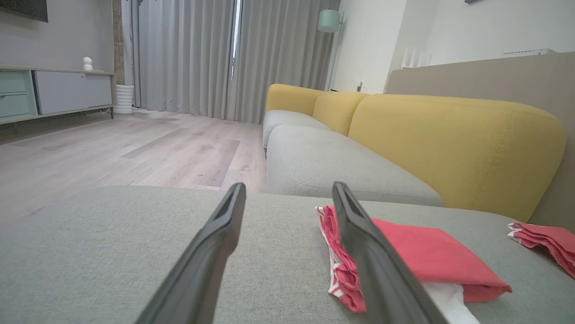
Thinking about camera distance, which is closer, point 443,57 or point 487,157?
point 487,157

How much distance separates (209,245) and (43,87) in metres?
2.38

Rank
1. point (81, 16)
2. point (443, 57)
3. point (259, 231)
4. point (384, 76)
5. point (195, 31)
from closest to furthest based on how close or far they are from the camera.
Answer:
point (259, 231)
point (443, 57)
point (384, 76)
point (81, 16)
point (195, 31)

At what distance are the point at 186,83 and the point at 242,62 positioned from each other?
920mm

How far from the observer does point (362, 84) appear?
2.23 meters

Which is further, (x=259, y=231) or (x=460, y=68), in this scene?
(x=460, y=68)

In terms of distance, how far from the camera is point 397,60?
1770 millimetres

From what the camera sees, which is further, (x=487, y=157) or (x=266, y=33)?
(x=266, y=33)

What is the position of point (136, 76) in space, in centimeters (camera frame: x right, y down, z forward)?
(-226.1, -142.1, 322.9)

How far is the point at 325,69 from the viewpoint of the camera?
3.54 meters

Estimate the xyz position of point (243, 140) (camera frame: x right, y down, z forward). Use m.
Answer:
(-0.487, -0.345, 2.440)

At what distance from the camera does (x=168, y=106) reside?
3.43 metres

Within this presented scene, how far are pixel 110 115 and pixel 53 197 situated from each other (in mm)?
2109

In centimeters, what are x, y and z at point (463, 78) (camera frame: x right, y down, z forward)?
(91.2, -48.2, 110.0)

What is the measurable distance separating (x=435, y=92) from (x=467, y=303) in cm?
137.9

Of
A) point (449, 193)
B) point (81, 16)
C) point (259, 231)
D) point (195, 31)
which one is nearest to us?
point (259, 231)

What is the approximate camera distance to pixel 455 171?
2.459ft

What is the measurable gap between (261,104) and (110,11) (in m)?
2.21

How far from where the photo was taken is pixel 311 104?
277.9 cm

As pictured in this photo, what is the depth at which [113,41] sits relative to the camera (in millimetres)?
2512

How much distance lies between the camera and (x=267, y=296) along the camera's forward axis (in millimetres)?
220

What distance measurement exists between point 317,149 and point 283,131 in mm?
475

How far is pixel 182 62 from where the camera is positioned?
3255 mm
